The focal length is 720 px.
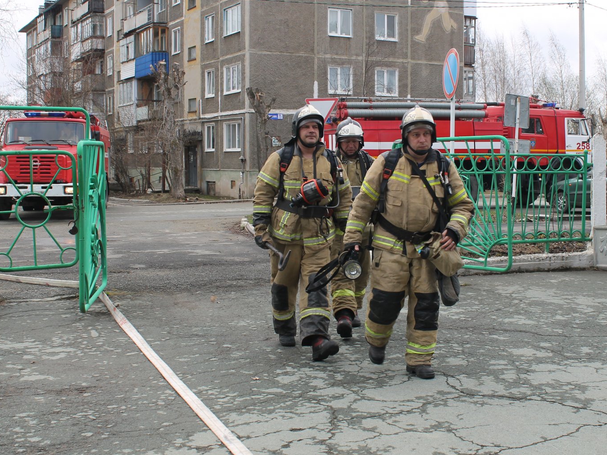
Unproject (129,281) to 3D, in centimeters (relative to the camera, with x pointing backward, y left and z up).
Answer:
(-879, 206, -64)

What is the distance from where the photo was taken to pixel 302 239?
5495mm

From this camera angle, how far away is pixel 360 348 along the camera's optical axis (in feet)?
18.6

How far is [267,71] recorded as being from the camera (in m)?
32.7

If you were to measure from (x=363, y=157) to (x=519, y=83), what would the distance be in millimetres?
47313

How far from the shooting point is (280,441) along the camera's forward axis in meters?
3.71

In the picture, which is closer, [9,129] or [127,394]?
[127,394]

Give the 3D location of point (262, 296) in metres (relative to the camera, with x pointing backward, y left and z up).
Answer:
(-7.85, 0.44, -0.74)

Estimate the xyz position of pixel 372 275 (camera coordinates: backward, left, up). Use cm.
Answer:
(-497, -47, -33)

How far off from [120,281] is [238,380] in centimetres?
438

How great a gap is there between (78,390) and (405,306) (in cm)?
381

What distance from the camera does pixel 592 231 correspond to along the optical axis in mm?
9688

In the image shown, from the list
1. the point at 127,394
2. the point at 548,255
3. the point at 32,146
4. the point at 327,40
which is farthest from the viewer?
the point at 327,40

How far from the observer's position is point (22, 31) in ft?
263

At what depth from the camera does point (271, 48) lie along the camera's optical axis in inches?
1288

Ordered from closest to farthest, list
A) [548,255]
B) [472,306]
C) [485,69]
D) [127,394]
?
[127,394] → [472,306] → [548,255] → [485,69]

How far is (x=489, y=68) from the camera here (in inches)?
2003

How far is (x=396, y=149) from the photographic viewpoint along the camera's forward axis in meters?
5.17

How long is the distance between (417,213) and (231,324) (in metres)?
2.38

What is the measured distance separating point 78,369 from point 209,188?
109 feet

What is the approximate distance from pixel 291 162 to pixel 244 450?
2.54 m

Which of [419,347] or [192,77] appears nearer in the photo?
[419,347]

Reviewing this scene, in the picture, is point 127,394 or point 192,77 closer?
point 127,394
